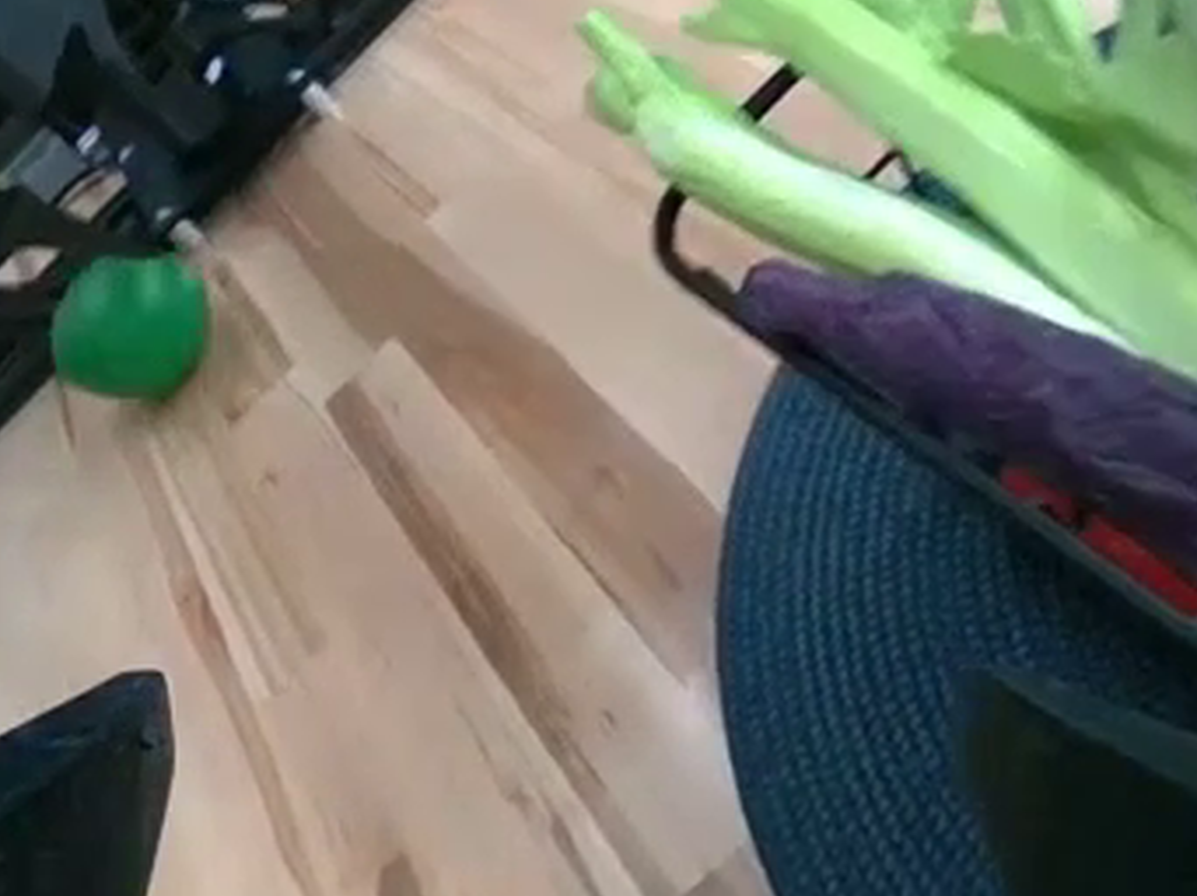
| width across the green ball located at (131, 313) (centimeters) | 7.3 |
